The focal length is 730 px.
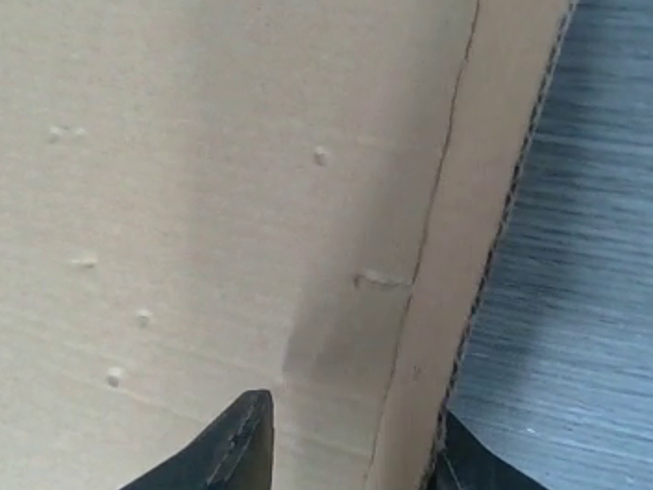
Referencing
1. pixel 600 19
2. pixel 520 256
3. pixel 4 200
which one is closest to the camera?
pixel 600 19

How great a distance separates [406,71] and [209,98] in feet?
0.155

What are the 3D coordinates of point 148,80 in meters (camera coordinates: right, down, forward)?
(-0.043, -0.039, 0.180)

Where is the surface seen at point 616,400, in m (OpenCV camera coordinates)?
(0.069, 0.037, 0.168)

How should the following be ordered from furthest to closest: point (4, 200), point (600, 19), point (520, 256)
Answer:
point (4, 200) → point (520, 256) → point (600, 19)

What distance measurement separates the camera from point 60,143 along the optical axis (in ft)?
0.630

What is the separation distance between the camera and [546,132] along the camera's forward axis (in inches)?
6.17

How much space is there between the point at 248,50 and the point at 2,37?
7.0cm

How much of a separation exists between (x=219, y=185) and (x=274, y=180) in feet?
0.048

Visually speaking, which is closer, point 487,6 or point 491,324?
point 487,6

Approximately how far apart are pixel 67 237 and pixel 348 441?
91 mm

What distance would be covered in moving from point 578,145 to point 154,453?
0.133 m

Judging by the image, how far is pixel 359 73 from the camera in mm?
163

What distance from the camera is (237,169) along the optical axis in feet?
0.579

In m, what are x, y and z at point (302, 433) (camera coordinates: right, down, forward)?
(-0.006, 0.048, 0.181)

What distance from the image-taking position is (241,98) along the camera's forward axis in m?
0.173

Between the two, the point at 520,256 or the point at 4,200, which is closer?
the point at 520,256

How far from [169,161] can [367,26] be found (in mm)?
58

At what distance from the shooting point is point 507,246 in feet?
0.549

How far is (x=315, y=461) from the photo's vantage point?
0.181 meters

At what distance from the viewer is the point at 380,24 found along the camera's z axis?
16.0 centimetres

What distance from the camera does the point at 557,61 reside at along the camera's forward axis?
15.2 cm

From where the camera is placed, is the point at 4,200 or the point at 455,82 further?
the point at 4,200
